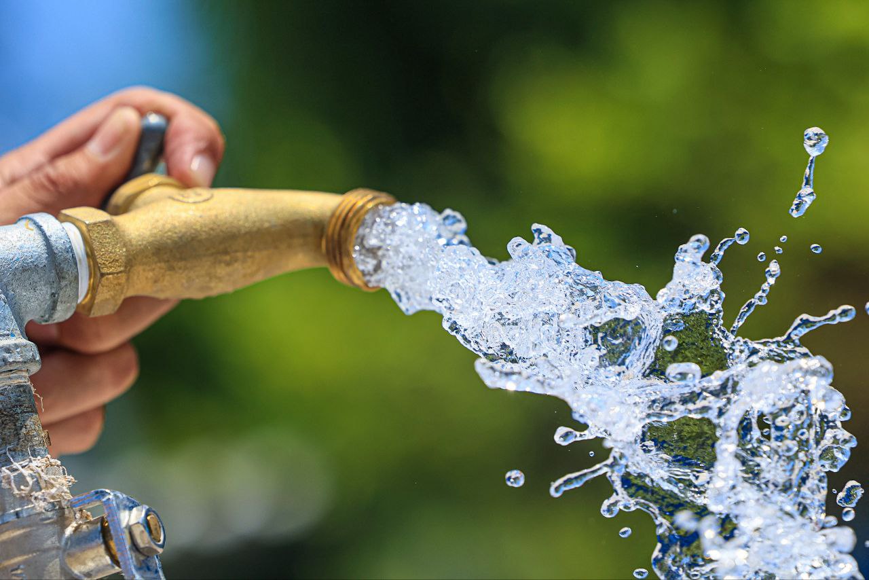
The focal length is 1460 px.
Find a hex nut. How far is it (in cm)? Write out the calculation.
Position in the image: (101, 259)
Edges: (91, 208), (111, 313)
Apparent size = sqrt((111 - 91)^2 + (313 - 208)^2) = 107 px
Real size ≈ 2.8 cm
Distance from the camera = focal length * real size / apparent size = 1460 * 2.8 / 107 = 38.2 cm
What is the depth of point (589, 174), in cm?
57.7
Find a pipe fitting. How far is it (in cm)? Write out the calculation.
Position in the image: (213, 240)
Edges: (87, 250), (393, 201)
Apparent size = sqrt((393 - 87)^2 + (250 - 201)^2) = 310 px
Real size ≈ 8.6 cm
Distance from the camera = focal length * real size / apparent size = 1460 * 8.6 / 310 = 40.5 cm
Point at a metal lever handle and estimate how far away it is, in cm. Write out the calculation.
Position in the image: (149, 145)
Edges: (137, 176), (159, 114)
Apparent size = sqrt((159 - 137)^2 + (176 - 114)^2) = 66 px
Real size ≈ 2.1 cm
Distance from the camera = focal length * real size / apparent size = 1460 * 2.1 / 66 = 46.5 cm
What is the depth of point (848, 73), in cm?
49.9
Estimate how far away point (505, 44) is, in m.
0.602
